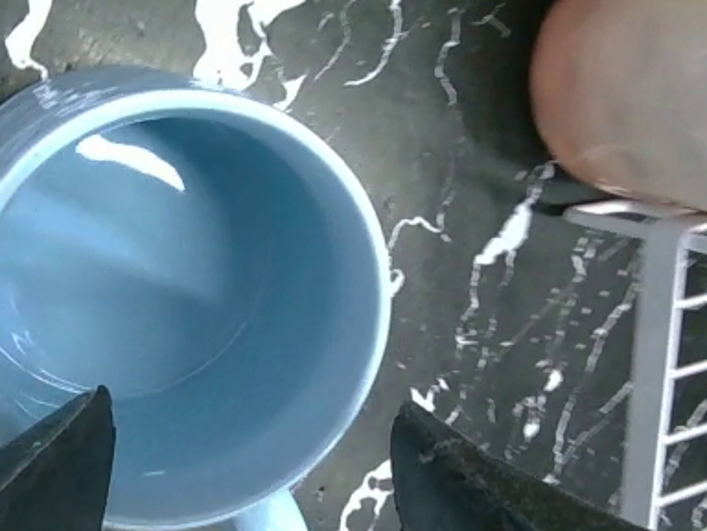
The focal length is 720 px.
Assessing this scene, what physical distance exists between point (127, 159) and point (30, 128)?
0.214 feet

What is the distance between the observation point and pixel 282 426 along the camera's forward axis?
167 mm

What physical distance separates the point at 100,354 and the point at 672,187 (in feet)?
0.58

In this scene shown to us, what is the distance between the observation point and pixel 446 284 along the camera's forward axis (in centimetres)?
27.0

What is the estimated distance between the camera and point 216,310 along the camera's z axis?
8.08 inches

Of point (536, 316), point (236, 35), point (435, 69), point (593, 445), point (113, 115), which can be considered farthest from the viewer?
point (593, 445)

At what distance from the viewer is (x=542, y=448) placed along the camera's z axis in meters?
0.31

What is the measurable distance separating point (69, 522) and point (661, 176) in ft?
0.63

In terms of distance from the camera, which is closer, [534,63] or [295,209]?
[295,209]

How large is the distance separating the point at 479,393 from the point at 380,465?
4.9 centimetres

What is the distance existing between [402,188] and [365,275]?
99 millimetres

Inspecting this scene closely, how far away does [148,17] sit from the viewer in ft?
0.67

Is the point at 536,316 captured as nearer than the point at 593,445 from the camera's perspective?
Yes

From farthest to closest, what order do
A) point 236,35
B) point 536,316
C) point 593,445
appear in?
1. point 593,445
2. point 536,316
3. point 236,35

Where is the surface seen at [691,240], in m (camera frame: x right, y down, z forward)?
(0.101, -0.007, 0.234)

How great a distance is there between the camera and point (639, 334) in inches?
9.91

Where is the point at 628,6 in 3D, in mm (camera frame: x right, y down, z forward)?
(77, -73, 222)

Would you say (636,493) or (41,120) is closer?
(41,120)

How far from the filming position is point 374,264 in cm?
15.4

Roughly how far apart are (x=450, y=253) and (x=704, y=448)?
0.18m

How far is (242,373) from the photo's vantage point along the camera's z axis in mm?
191

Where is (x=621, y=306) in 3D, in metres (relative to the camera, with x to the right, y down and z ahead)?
(0.109, 0.018, 0.312)

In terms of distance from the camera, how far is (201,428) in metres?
0.18
